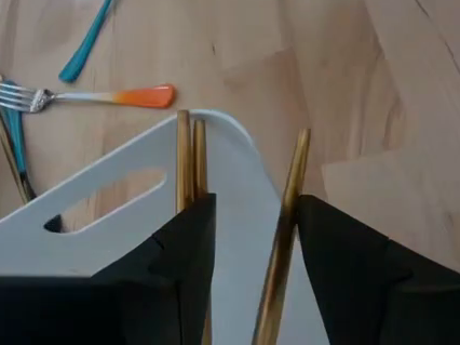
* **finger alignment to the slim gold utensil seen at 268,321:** Right 2 mm, then down 35 mm
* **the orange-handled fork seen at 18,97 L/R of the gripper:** Left
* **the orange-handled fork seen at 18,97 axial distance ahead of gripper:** 200 mm
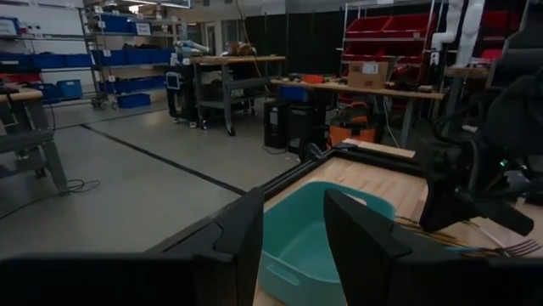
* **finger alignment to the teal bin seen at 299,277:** Right 18 mm, then down 175 mm
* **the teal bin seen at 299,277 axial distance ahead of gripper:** 143 mm
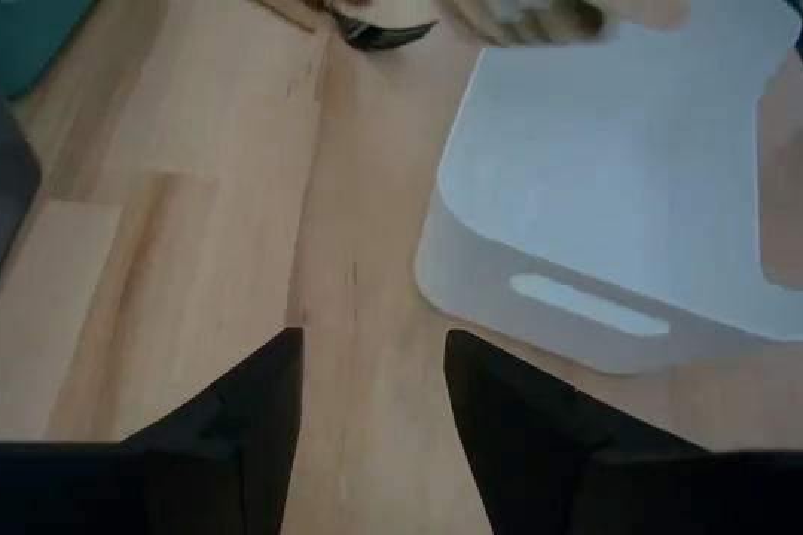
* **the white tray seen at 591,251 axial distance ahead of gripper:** 157 mm
